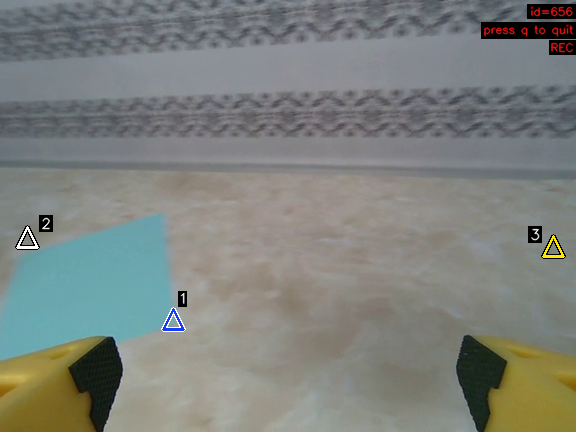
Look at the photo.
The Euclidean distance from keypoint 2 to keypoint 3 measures 26 inches.
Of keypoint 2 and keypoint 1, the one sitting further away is keypoint 2.
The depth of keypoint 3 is 15 inches.
